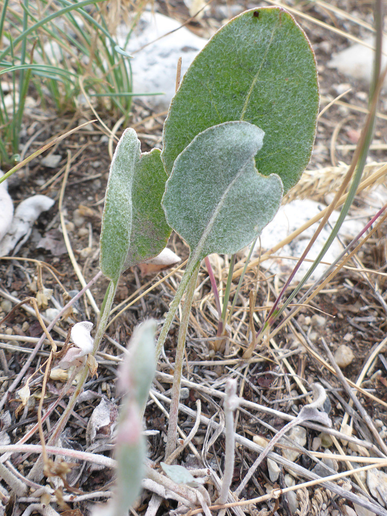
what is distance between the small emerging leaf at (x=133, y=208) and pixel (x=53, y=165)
Approx. 12.7 cm

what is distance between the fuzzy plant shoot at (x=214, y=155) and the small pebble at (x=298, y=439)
Approx. 11.3 cm

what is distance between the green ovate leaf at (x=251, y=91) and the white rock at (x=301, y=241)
Approx. 12.4 cm

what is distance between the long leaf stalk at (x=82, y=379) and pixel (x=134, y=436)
Approx. 6.9 cm

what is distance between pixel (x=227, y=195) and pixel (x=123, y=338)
Approx. 8.5 cm

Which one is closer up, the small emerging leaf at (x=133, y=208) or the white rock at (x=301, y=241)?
The small emerging leaf

